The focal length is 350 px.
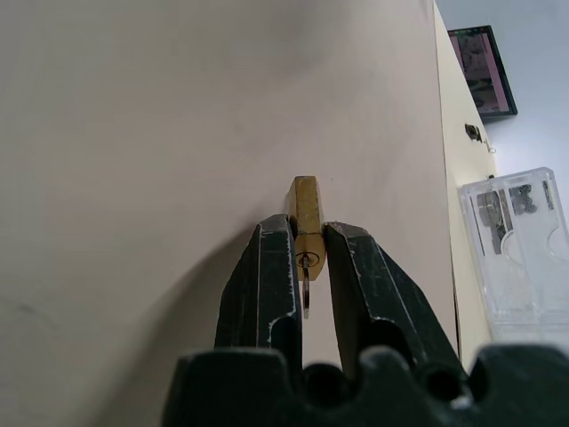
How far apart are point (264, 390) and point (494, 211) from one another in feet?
1.42

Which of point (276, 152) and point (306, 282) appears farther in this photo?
point (276, 152)

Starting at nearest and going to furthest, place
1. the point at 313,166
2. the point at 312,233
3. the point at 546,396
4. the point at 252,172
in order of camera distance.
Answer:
1. the point at 546,396
2. the point at 312,233
3. the point at 252,172
4. the point at 313,166

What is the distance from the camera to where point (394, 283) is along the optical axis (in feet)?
0.23

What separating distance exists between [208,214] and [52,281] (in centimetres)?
4.4

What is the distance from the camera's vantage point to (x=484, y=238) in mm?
403

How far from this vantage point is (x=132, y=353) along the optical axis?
0.261 ft

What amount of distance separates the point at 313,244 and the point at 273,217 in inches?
0.53

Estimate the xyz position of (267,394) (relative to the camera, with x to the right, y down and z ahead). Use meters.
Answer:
(-0.002, 0.027, 0.052)

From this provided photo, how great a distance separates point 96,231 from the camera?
0.08m

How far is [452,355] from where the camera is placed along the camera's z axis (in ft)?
0.20

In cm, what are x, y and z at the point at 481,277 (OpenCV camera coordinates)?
(23.0, 7.3, 39.9)

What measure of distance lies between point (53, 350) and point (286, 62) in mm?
139

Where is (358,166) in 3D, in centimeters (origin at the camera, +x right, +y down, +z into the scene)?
(4.3, -2.5, 19.2)

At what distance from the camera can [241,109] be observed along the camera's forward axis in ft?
0.42

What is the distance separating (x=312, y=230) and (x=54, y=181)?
63 mm

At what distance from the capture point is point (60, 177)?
7.6 centimetres

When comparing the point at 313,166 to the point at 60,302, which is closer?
the point at 60,302

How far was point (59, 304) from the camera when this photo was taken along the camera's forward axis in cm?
7.1

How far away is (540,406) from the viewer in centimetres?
4.6

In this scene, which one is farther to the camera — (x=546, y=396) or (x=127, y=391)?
(x=127, y=391)

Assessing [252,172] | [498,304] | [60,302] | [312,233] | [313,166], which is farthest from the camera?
[498,304]
